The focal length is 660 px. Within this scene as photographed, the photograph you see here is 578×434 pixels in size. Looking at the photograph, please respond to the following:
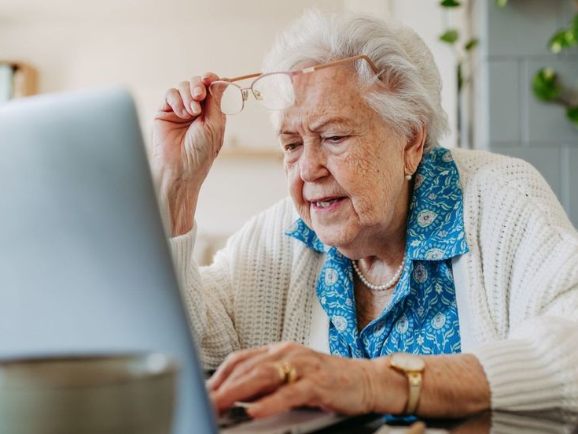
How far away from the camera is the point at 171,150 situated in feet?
4.42

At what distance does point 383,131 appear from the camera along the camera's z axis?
1310 millimetres

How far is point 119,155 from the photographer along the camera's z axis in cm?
44

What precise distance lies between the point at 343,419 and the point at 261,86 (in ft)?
2.77

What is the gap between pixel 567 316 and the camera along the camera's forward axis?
908mm

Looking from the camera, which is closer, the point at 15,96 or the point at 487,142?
the point at 487,142

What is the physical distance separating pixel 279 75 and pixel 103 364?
1017 millimetres

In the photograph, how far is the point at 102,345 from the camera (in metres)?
0.48

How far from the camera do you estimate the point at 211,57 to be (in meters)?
5.54

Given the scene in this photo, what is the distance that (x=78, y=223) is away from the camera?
460mm

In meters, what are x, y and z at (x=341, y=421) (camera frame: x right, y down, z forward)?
(0.05, 0.21, 0.67)

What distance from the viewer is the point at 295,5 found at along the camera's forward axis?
5.26m

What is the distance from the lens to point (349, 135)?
4.19ft

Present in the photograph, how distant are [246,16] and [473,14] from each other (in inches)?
126

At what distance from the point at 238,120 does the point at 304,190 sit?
4138 mm

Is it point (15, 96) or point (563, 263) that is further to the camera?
point (15, 96)

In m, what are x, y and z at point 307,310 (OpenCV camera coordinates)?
(0.04, 0.20, 1.39)

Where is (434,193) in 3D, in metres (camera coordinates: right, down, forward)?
(0.29, -0.05, 1.34)

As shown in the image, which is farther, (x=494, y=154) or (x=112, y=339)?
(x=494, y=154)

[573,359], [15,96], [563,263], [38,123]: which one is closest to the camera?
[38,123]

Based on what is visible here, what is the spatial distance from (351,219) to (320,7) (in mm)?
466

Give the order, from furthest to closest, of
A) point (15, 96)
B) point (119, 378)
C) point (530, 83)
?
point (15, 96) > point (530, 83) > point (119, 378)

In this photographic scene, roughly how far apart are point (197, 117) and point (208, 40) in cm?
437
